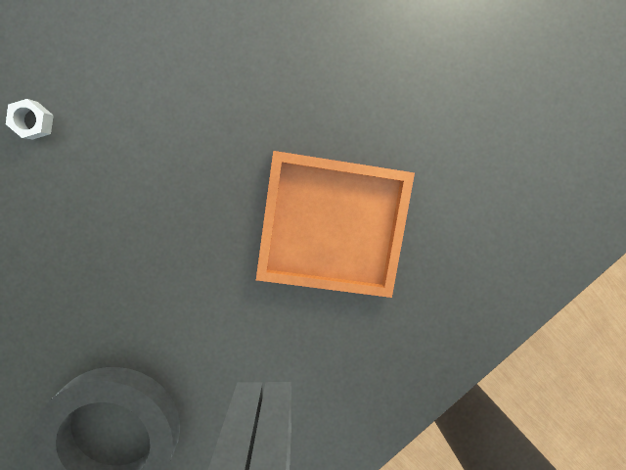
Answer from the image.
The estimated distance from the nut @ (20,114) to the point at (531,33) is 16.4 inches.
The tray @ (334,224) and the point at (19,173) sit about 10.2 inches from each other.
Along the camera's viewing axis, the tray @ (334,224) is 13.6 inches out.
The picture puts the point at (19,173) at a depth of 12.7 inches.
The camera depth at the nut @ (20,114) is 12.2 inches.
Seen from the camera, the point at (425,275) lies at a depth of 14.2 inches.
